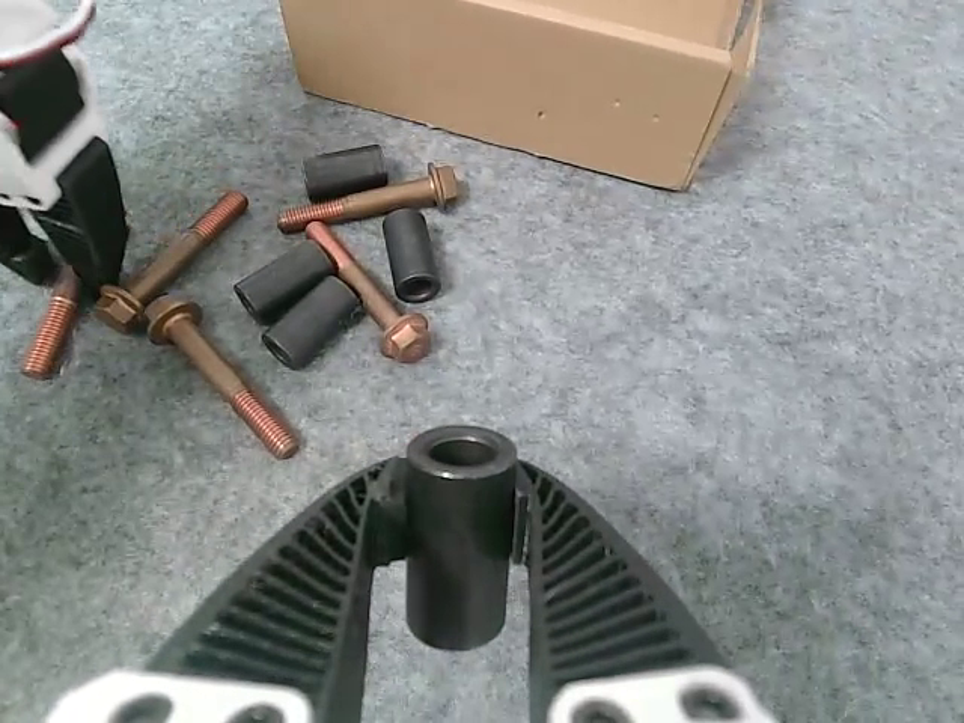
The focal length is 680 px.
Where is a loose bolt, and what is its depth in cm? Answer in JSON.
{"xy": [228, 375], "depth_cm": 23.9}
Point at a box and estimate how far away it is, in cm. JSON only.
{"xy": [512, 68], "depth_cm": 26.5}
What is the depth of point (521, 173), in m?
0.306
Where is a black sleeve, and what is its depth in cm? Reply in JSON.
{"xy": [460, 564], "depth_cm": 12.1}
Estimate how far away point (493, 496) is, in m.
0.118
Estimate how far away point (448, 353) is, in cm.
25.9
